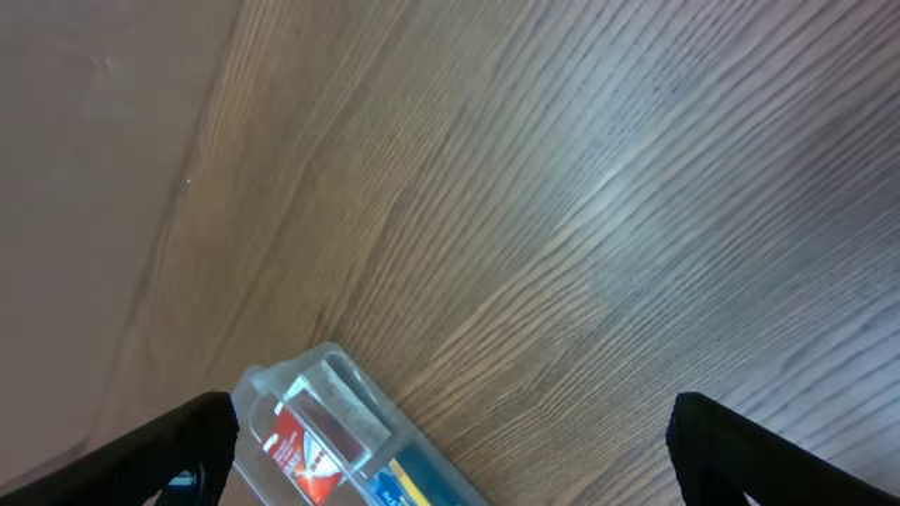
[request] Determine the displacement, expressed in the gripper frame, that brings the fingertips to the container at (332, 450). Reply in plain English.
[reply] 0.107 m to the left, 0.273 m down and 0.235 m forward, relative to the hand.
